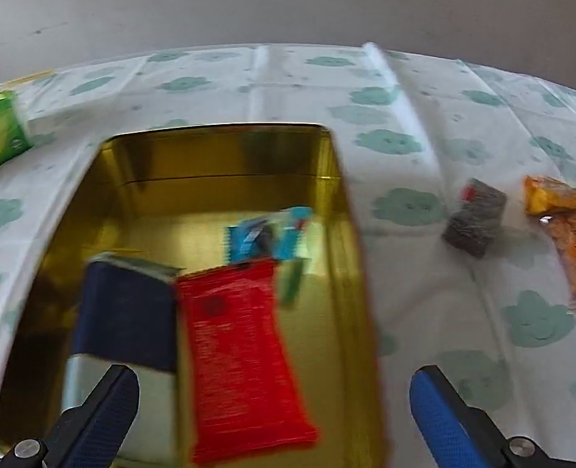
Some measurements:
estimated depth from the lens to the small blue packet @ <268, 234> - 226 mm
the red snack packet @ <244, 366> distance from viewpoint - 179 mm
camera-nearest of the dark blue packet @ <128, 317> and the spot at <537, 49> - the dark blue packet @ <128, 317>
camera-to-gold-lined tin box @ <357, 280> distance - 180 mm
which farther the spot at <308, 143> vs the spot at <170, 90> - the spot at <170, 90>
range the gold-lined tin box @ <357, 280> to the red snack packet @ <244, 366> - 70 mm
